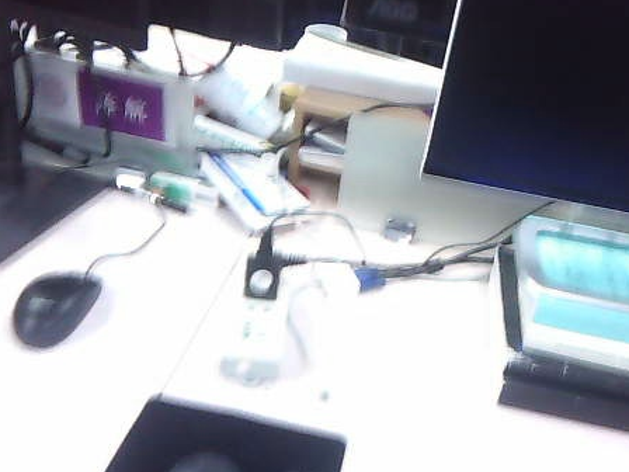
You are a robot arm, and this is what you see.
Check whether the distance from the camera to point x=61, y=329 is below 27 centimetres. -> Nope
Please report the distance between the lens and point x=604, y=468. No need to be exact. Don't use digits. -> Fifty-six centimetres
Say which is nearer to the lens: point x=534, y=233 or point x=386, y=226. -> Point x=534, y=233
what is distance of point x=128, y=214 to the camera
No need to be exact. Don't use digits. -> Eighty-four centimetres
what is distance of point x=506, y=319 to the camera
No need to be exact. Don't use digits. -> Sixty-five centimetres
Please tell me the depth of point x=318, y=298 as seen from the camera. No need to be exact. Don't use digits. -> Seventy-three centimetres
